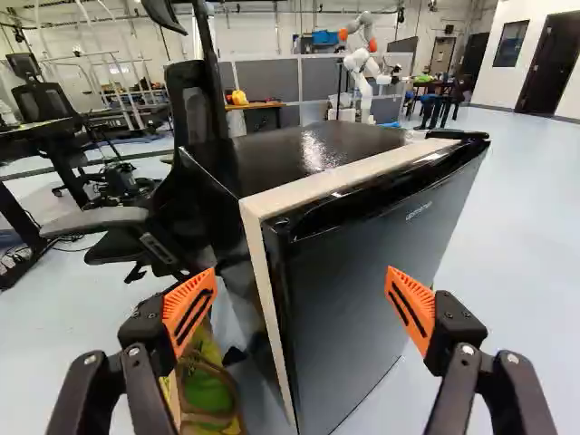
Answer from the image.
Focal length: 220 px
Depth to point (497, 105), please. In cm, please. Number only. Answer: 537.0
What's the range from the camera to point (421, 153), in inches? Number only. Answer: 13.1
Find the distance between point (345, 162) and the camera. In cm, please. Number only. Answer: 30.8
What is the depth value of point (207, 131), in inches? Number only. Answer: 26.4
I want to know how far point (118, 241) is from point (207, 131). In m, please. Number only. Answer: 0.494
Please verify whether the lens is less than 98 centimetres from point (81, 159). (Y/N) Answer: N
